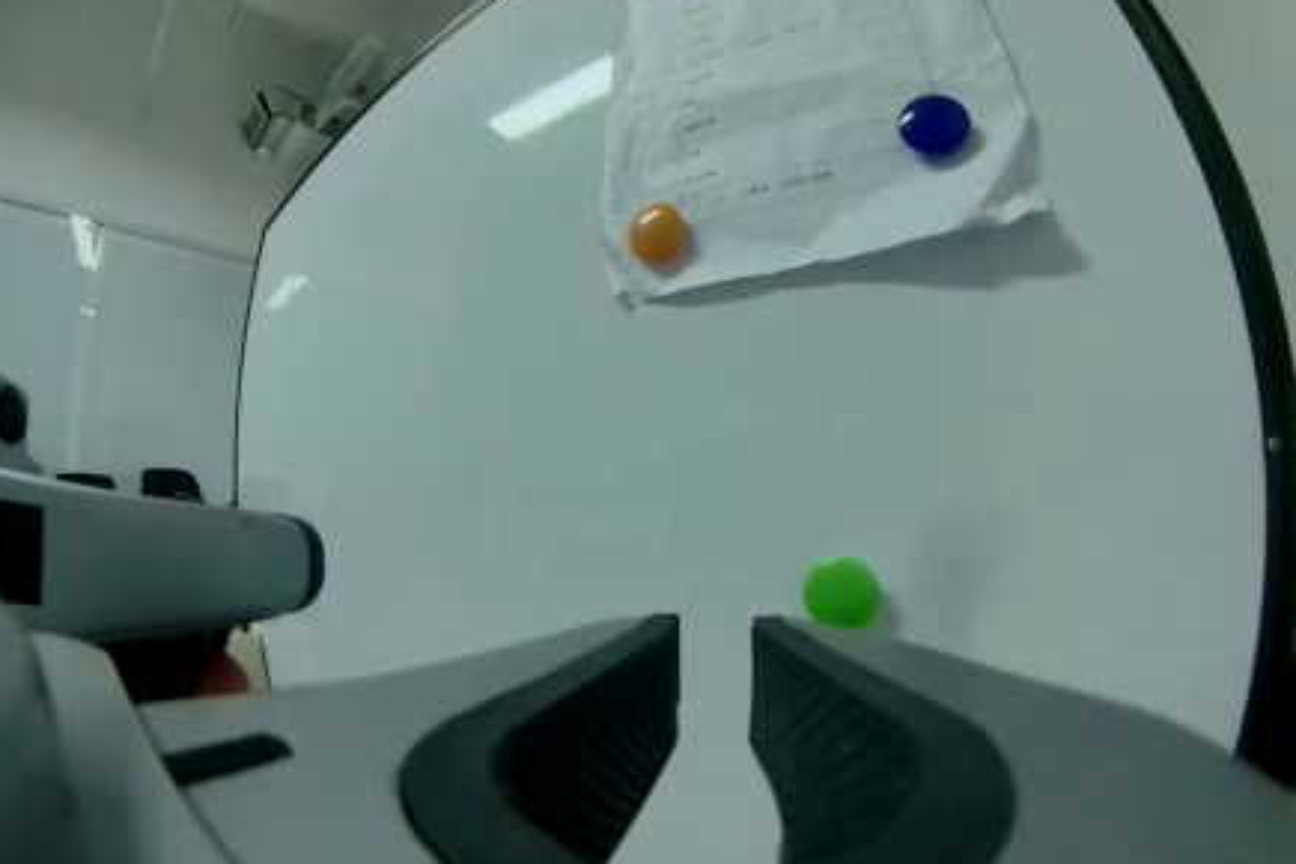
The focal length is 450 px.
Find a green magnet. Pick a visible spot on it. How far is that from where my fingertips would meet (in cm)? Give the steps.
Where the fingertips would meet: pixel (680, 618), depth ~ 10.7 cm
Green magnet: pixel (841, 591), depth ~ 15.7 cm
Forward = object depth - fingertip depth = 15.7 - 10.7 = 5.0 cm
Right of the fingertips ~ 5.6 cm
Down from the fingertips ~ 1.5 cm
Straight-line distance = sqrt(forward**2 + right**2 + down**2) = sqrt(5.0**2 + 5.6**2 + 1.5**2) = 7.7 cm
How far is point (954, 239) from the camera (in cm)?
15.7
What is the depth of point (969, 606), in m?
0.145
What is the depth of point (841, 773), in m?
0.073
